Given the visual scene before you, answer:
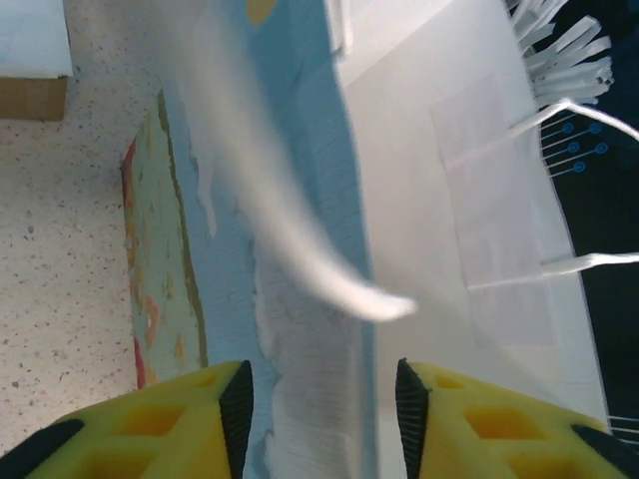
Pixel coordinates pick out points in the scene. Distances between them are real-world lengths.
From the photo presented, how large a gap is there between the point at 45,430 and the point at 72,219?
27.7 centimetres

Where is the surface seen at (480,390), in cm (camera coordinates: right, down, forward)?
(3.1, 2.9, 7.4)

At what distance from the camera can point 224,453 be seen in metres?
0.07

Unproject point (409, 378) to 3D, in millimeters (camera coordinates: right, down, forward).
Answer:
(19, 29, 81)

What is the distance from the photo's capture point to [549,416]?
65 millimetres

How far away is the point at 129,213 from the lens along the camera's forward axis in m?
0.29

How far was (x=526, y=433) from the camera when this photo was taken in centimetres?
6.3

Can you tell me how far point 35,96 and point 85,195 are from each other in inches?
2.95

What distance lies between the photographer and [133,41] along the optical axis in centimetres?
35.2

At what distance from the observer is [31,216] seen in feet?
0.91

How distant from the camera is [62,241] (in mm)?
286

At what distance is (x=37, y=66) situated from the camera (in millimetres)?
247

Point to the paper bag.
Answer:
(300, 299)

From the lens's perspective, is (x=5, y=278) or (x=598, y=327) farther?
(x=598, y=327)

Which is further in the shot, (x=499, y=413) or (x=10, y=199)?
(x=10, y=199)

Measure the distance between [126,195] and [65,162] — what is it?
0.172ft

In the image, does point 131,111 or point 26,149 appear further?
point 131,111
